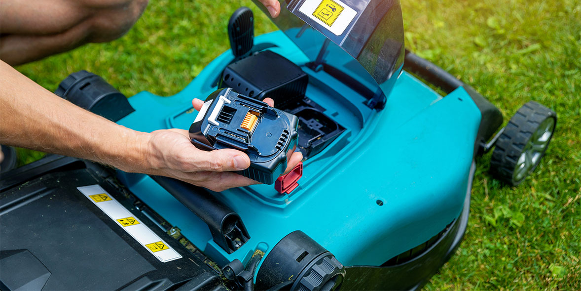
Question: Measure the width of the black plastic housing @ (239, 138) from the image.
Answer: My estimate is 8.4 cm.

